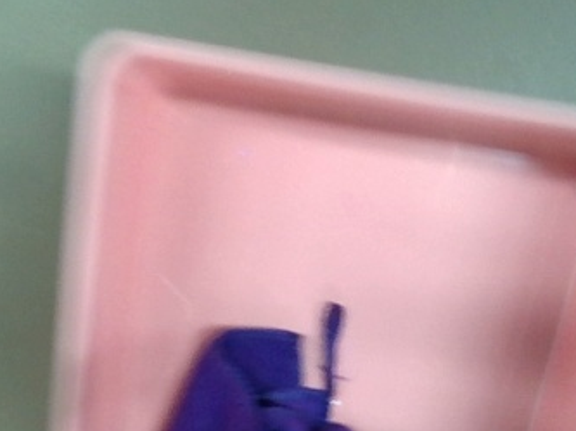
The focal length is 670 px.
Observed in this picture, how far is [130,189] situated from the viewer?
0.301 m

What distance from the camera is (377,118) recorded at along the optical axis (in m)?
0.312

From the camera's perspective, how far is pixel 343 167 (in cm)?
33.6

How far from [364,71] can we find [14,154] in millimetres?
175

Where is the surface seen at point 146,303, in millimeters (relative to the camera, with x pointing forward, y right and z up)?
(340, -73, -46)

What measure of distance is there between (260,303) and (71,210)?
0.106 metres

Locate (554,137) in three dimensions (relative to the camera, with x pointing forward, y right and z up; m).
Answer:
(0.285, 0.108, 0.031)

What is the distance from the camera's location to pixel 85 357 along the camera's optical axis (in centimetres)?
25.2

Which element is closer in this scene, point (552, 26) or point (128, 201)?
point (128, 201)

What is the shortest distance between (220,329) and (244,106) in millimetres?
113

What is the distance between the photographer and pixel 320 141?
0.334 m

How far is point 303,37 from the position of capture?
0.329 meters

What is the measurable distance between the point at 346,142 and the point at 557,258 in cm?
12.5

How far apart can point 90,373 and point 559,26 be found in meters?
0.268

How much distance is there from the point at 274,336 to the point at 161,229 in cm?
8.0

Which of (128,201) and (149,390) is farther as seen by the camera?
(149,390)

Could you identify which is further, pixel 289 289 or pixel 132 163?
pixel 289 289

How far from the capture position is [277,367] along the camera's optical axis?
1.129 feet

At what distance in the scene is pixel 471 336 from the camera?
35.4 centimetres

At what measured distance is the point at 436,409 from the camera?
1.177 ft

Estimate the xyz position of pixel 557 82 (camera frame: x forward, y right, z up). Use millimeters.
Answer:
(339, 129, 63)
